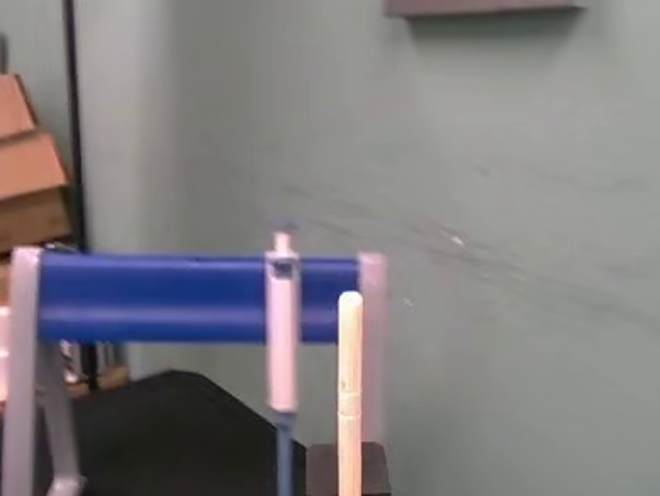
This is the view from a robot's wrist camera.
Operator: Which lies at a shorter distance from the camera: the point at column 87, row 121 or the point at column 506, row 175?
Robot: From the camera's viewpoint, the closer of the point at column 87, row 121 and the point at column 506, row 175 is the point at column 506, row 175.
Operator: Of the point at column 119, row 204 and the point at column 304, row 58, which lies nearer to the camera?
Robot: Comparing how far the point at column 119, row 204 and the point at column 304, row 58 are from the camera, the nearer is the point at column 304, row 58.
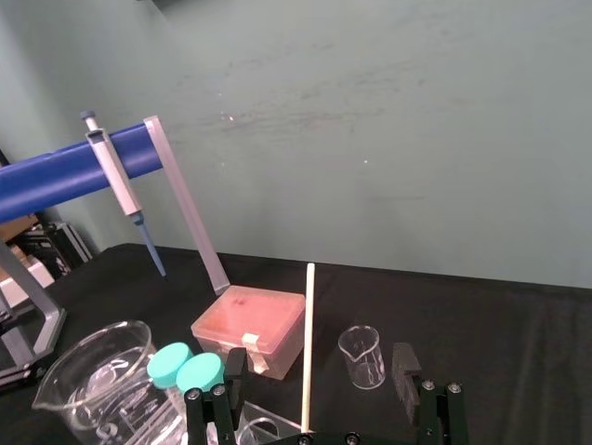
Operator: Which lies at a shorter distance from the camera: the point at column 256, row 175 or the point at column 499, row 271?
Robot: From the camera's viewpoint, the closer of the point at column 256, row 175 and the point at column 499, row 271 is the point at column 499, row 271.
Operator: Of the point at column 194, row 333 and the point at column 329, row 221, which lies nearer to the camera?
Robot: Comparing how far the point at column 194, row 333 and the point at column 329, row 221 are from the camera, the nearer is the point at column 194, row 333.
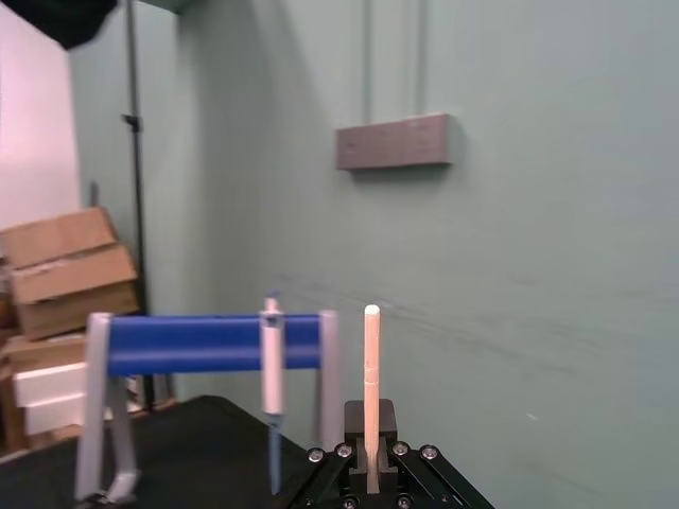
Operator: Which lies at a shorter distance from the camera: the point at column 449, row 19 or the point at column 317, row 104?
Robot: From the camera's viewpoint, the closer of the point at column 449, row 19 and the point at column 317, row 104 is the point at column 449, row 19.
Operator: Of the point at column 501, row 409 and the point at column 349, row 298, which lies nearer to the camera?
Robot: Comparing how far the point at column 501, row 409 and the point at column 349, row 298 are from the camera, the nearer is the point at column 501, row 409.
